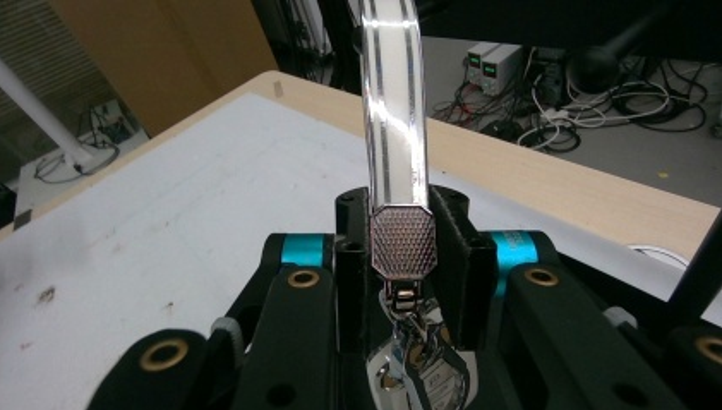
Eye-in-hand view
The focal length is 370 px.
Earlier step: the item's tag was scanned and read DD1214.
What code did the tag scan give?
DD1214

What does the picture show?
A black robotic gripper with blue accents holds a shiny keychain with a striped strap above a white-covered table, with cables and equipment on the floor behind.

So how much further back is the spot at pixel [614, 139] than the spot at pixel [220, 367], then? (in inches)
47.4

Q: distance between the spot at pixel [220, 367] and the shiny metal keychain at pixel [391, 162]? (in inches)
2.3

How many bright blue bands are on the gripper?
Two blue bands.

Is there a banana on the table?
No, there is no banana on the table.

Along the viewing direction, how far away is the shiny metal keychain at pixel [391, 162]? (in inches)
3.7

